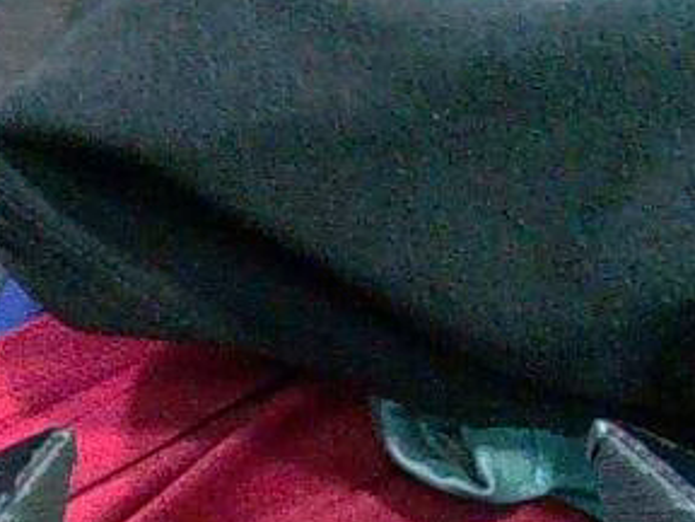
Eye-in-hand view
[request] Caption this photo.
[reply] Dark fabric over red cloth
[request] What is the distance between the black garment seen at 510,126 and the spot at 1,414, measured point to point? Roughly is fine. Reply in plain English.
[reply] Estimated: 11 centimetres.
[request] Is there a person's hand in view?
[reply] No, there's no hand in view.
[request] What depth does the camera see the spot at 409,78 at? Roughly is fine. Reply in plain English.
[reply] About 12 centimetres from the camera.
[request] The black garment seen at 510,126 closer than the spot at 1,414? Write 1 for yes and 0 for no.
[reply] 1
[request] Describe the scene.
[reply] A dark, nearly black piece of fabric with a deep fold fills most of the view. Below it lies wrinkled red cloth, with a crumpled teal-green piece poking out and a bit of blue at the left edge. Dark gripper tips show in the two bottom corners.
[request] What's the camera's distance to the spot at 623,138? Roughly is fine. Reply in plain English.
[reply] That's 12 centimetres.
